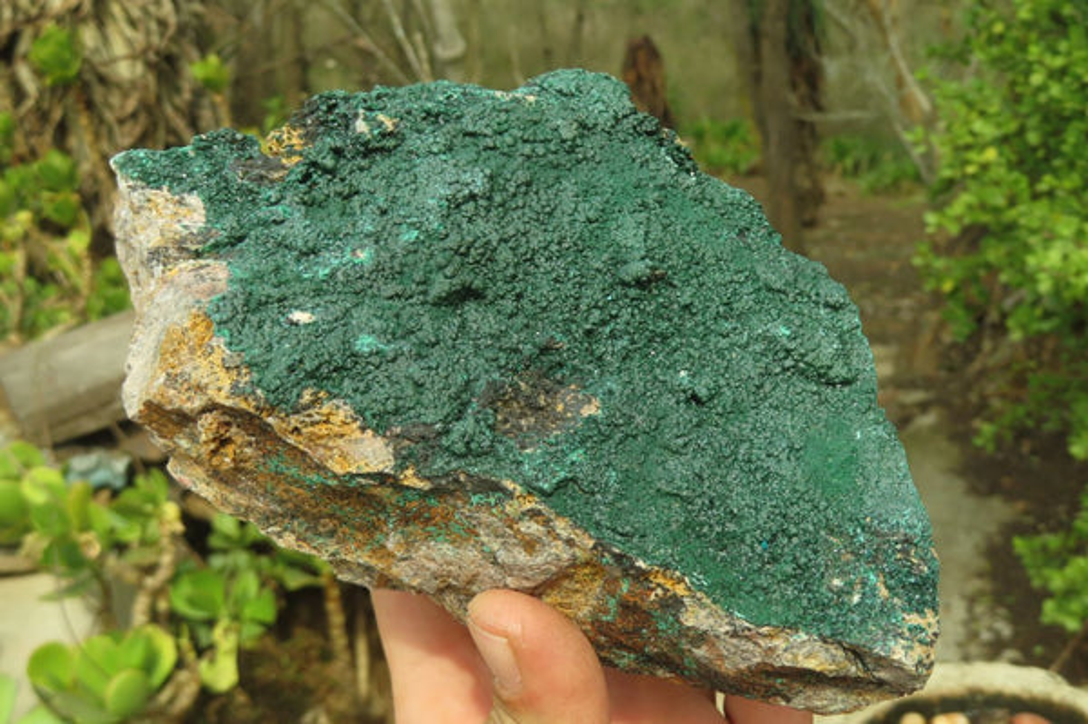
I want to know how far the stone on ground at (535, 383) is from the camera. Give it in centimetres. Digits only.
22.6
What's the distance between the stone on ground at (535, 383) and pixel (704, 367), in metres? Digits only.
0.028
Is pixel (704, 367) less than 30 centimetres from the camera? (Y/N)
Y.
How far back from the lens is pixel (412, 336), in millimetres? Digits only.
221
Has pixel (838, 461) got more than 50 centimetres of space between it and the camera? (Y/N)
N.
